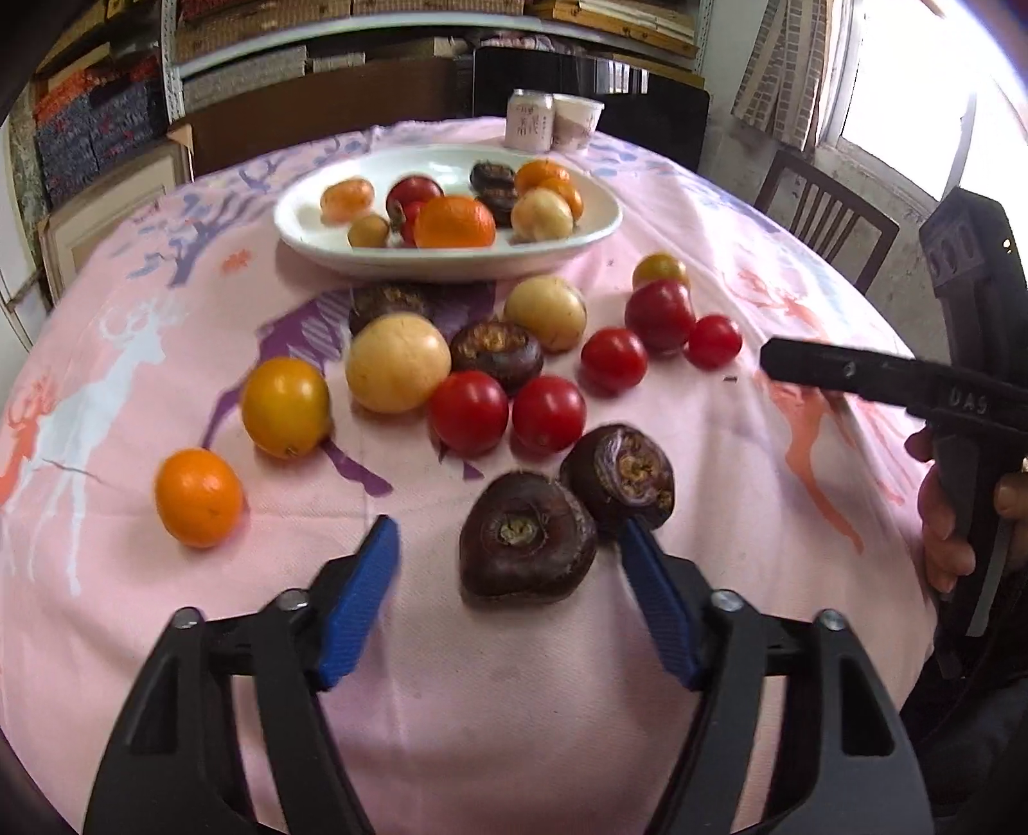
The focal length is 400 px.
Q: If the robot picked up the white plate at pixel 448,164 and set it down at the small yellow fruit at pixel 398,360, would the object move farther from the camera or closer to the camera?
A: closer
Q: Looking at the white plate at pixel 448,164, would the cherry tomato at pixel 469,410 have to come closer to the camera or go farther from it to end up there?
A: farther
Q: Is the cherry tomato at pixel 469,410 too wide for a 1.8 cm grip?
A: Yes.
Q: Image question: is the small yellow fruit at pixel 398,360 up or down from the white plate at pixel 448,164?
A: down
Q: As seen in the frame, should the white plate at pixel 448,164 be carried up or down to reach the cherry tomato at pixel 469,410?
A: down
